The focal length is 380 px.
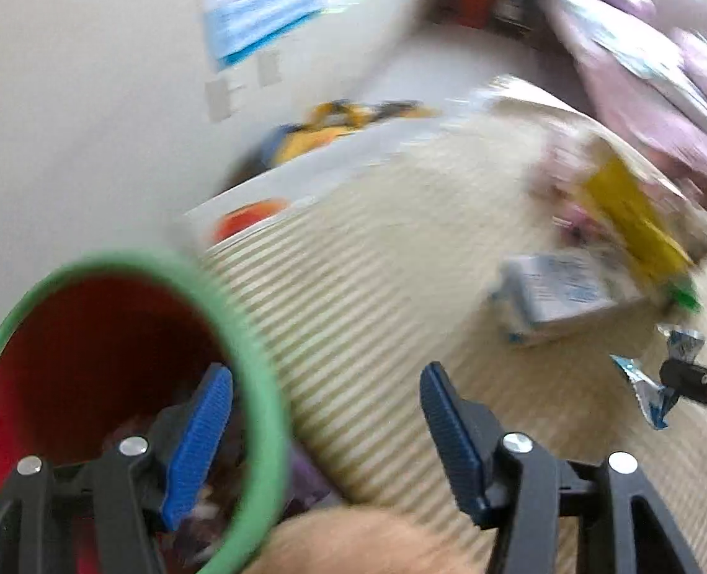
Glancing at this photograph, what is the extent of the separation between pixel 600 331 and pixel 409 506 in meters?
0.19

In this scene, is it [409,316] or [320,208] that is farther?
[320,208]

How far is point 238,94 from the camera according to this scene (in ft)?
2.13

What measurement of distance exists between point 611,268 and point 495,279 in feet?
0.30

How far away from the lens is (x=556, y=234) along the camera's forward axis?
0.986ft

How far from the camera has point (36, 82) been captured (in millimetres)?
266

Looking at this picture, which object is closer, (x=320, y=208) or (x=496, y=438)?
(x=496, y=438)

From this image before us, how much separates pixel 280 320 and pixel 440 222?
0.491ft

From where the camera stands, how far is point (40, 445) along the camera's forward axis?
0.22 meters

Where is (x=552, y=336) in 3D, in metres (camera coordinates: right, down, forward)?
(0.137, 0.034, 0.235)

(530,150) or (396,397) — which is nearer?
(396,397)

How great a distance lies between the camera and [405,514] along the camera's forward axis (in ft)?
0.59

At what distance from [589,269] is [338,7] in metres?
1.01

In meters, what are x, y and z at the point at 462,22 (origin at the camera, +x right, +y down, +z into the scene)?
(0.712, -1.636, 1.890)

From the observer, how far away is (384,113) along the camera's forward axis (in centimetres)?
103.2

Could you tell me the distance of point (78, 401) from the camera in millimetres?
268

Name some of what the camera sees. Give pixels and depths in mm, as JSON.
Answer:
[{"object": "red bin", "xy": [82, 331], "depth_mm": 247}]

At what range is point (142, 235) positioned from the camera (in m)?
0.55
